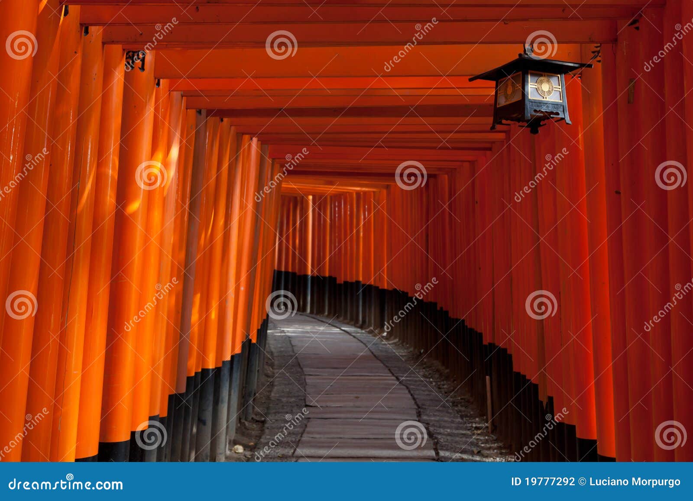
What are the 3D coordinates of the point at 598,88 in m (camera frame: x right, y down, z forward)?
(1.61, -1.03, 3.79)

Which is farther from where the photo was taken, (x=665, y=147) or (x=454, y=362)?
(x=454, y=362)

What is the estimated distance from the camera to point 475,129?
5.96 meters

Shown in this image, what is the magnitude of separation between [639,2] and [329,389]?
21.2ft

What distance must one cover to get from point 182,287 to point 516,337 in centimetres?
332

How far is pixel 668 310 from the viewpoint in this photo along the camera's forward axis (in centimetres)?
274

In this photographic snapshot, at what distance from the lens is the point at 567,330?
4.49 meters

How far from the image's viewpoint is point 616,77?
317 centimetres

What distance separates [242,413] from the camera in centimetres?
742

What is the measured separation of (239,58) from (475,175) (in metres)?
4.07

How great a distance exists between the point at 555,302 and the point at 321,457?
108 inches

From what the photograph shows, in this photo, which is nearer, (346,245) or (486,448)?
(486,448)

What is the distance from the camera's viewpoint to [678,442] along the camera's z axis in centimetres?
263

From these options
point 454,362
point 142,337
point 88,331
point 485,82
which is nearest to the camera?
point 88,331

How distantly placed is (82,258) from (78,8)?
1245mm

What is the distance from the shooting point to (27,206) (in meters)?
2.51

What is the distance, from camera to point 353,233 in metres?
14.2

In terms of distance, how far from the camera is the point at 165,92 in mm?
4254

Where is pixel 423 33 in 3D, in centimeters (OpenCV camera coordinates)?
(43, -122, 334)

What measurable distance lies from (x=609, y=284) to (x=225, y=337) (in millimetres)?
4026

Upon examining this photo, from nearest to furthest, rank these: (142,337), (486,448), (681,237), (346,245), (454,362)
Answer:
(681,237) → (142,337) → (486,448) → (454,362) → (346,245)

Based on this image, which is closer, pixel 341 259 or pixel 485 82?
pixel 485 82
